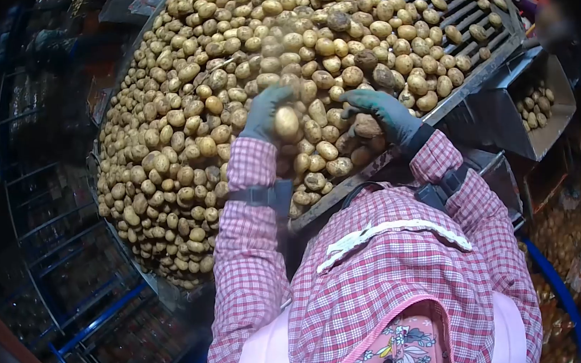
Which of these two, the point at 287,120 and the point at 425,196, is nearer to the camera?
the point at 425,196

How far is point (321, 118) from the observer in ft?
1.721

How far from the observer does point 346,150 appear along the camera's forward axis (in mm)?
523

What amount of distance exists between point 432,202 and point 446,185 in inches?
1.49

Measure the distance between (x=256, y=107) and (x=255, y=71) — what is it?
0.202 metres

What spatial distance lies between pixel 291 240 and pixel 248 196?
0.877ft

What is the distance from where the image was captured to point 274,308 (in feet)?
0.835

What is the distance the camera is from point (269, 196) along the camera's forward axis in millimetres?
410

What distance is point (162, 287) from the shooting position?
1.053 m

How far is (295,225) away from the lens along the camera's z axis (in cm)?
59.2

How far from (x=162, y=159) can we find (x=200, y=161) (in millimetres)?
110

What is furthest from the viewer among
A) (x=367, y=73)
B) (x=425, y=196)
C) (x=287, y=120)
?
(x=367, y=73)

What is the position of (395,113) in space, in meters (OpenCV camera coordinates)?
(0.179, -0.119, 0.332)

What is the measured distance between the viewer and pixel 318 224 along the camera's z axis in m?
0.565

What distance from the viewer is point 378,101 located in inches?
13.57

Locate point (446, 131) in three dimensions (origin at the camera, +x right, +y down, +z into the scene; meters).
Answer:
(1.037, -0.360, 1.165)

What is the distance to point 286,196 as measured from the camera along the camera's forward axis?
399mm

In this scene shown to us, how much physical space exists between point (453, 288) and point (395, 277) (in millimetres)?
60

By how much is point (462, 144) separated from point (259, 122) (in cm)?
129.3

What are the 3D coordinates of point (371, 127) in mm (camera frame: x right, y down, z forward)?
(144, -99, 368)

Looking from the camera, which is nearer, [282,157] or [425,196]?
[425,196]

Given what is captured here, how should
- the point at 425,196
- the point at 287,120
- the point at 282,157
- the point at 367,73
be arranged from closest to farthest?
the point at 425,196 < the point at 287,120 < the point at 367,73 < the point at 282,157

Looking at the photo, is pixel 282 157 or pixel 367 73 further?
pixel 282 157
